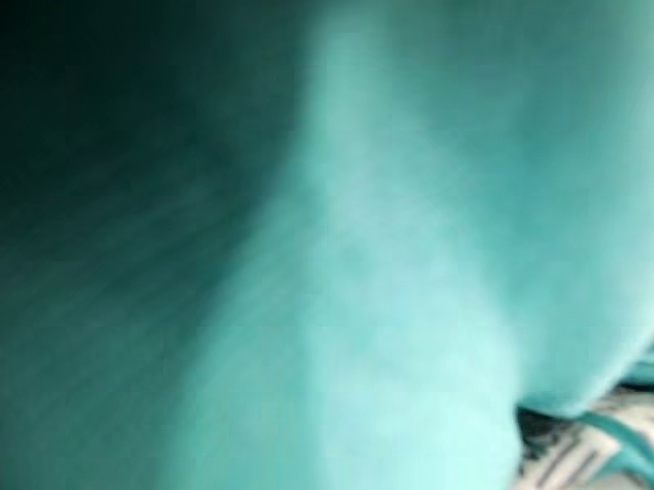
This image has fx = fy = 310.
i need the depth for pixel (381,20)
Report lengths in centimeters. Number only. 6.5
For this image, determine the depth of pixel (251,339). Report lengths in centimeters. Number only. 7.1
Between pixel (381,20) and pixel (253,446), what's the distance, in centimeters? Number only. 9.6
